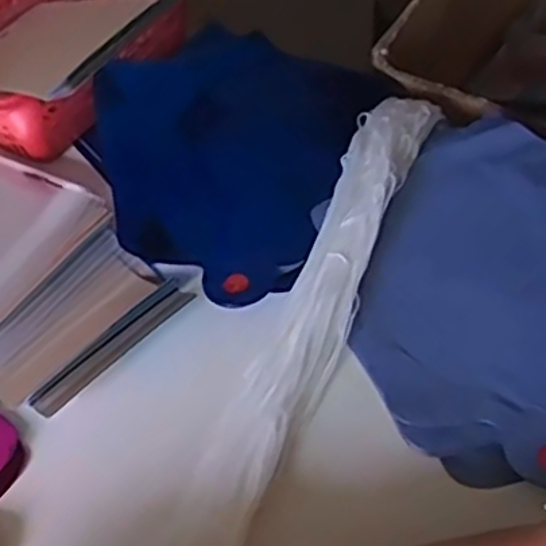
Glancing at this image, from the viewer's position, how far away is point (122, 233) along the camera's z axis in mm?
509

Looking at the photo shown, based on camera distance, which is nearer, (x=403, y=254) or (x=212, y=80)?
(x=403, y=254)

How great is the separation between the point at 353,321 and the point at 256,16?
34.23 inches

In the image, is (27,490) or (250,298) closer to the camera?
(27,490)

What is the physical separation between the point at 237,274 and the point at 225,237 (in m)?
0.031

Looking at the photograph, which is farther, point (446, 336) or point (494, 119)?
point (494, 119)

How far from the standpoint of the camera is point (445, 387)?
0.452 metres

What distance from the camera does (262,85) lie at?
0.604m

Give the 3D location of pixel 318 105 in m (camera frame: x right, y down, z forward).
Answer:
(0.035, -0.128, 0.606)

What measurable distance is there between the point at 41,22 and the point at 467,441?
17.32 inches

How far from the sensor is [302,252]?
50.4cm

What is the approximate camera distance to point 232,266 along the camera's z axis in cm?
50.5

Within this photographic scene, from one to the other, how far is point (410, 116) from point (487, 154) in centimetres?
6.1

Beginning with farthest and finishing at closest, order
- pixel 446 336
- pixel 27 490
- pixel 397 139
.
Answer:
pixel 397 139 → pixel 446 336 → pixel 27 490

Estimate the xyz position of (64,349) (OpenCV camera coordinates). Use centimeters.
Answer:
(-13.0, 4.8, 48.2)

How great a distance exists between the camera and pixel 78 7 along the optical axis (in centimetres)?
59.6

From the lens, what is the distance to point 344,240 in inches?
19.48

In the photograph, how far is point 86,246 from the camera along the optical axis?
516 millimetres

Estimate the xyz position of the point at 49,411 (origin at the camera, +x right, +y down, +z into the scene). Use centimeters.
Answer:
(-13.0, 8.1, 45.1)

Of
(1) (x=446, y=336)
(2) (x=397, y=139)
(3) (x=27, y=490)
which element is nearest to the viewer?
(3) (x=27, y=490)

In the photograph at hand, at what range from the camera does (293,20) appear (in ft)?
4.015

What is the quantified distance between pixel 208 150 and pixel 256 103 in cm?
5.9

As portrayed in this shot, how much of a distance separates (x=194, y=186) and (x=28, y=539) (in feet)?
0.810
